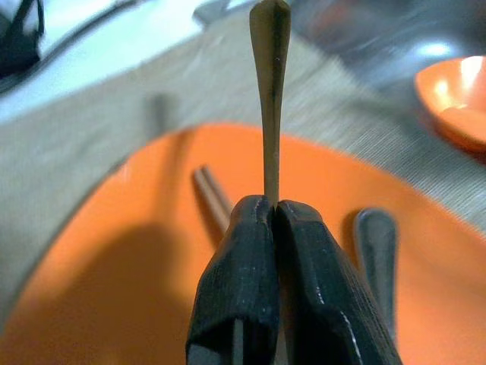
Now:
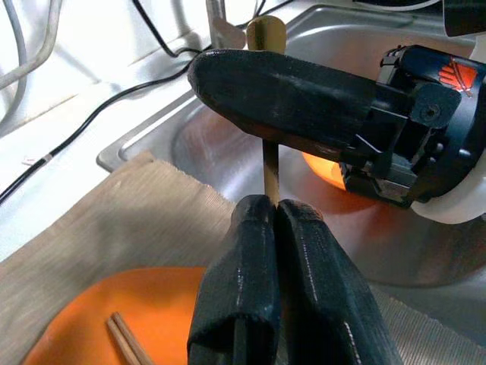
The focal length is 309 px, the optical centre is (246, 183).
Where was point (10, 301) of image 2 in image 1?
[86, 127]
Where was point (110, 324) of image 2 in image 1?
[198, 177]
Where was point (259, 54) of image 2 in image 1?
moved
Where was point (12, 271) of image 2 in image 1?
[91, 99]
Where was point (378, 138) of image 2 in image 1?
out of view
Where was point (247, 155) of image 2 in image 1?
[346, 71]
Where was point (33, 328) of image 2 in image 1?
[108, 159]
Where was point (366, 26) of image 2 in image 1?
out of view
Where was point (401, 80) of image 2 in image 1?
out of view
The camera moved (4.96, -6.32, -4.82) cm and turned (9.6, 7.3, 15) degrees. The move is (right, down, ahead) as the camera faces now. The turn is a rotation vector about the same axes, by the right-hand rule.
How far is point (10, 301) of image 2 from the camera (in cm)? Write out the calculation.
Match in image 1: (86, 127)
Lens distortion: small
With the camera's turn undone = (86, 127) rotated by (-9.6, -7.3, -15) degrees = (30, 228)
Disparity in y = 228 - 301 = -73 px
Pixels from centre = 228 - 183 = 45 px
Depth = (focal length * move down - pixels from centre * move ahead) / disparity = (309 * (-6.32) - 45 * (-4.82)) / (-73) = (-1952.88 - (-216.9)) / (-73) = -1735.98 / (-73) = 23.8 cm
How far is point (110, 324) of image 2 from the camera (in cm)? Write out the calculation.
Match in image 1: (198, 177)
Lens distortion: small
With the camera's turn undone = (198, 177) rotated by (-9.6, -7.3, -15) degrees = (163, 248)
Disparity in y = 248 - 324 = -76 px
Pixels from centre = 248 - 183 = 65 px
Depth = (focal length * move down - pixels from centre * move ahead) / disparity = (309 * (-6.32) - 65 * (-4.82)) / (-76) = (-1952.88 - (-313.3)) / (-76) = -1639.58 / (-76) = 21.6 cm
